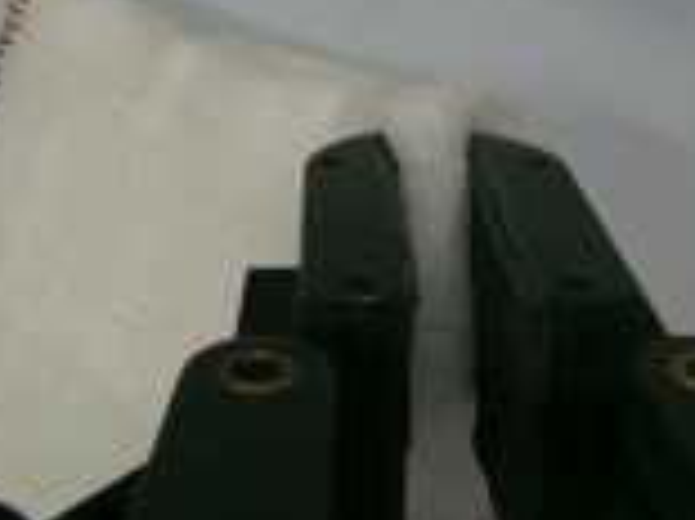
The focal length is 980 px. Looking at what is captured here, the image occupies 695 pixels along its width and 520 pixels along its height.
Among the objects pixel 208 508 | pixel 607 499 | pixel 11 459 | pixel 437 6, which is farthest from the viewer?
pixel 437 6

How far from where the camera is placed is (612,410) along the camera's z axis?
0.246ft

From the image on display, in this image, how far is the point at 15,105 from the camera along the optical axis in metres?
0.141

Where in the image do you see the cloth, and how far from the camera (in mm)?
(69,266), 119 mm

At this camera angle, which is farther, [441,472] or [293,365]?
[441,472]

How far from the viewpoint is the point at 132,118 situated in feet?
0.421

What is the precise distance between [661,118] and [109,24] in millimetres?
82

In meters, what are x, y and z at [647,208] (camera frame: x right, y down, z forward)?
(0.042, -0.007, 0.136)

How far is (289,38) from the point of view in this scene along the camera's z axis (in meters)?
0.164

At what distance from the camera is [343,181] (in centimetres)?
8.9

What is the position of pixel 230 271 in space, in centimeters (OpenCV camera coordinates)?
(-1.3, 0.1, 10.7)

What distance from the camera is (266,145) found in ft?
0.367

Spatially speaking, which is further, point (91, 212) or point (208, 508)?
point (91, 212)

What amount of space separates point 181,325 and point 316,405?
4.5cm

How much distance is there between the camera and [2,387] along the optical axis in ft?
0.368

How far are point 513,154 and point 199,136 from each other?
4.3 cm

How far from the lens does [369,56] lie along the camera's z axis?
158 millimetres
